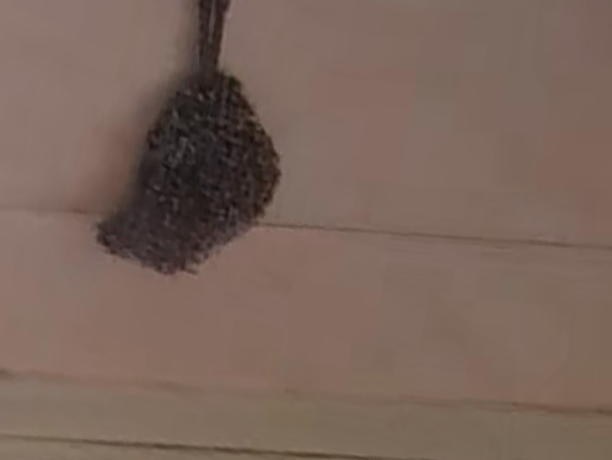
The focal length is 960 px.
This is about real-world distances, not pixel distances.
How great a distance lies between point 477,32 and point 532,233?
0.614ft

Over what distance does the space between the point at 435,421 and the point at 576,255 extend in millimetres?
142

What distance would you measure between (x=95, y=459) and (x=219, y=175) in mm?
242

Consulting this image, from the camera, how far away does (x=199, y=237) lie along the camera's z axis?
1.567 feet

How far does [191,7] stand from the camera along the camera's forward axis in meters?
0.45

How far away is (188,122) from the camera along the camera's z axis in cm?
45.5

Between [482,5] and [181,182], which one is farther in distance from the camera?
[181,182]

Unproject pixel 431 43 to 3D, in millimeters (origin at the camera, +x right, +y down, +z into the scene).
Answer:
(54, -80, 431)

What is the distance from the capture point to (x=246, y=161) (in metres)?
0.46

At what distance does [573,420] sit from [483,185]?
20.6 cm

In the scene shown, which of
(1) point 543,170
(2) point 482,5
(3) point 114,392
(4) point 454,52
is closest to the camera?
(2) point 482,5

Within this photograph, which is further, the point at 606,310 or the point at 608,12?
the point at 606,310

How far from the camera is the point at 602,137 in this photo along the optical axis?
1.700 feet

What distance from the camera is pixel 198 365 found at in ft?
1.95

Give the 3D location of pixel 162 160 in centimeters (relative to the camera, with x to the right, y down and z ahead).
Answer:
(-6.8, -3.3, 45.3)

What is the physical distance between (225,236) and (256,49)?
0.10 meters

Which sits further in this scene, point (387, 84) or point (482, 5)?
point (387, 84)

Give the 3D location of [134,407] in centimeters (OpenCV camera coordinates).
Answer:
(-10.8, 11.2, 59.9)

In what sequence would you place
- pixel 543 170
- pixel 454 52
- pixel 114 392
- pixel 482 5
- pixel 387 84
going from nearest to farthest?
1. pixel 482 5
2. pixel 454 52
3. pixel 387 84
4. pixel 543 170
5. pixel 114 392

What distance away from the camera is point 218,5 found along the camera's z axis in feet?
1.45

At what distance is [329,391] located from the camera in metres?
0.62

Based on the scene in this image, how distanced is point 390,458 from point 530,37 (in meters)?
0.32

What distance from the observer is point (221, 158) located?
0.46 meters
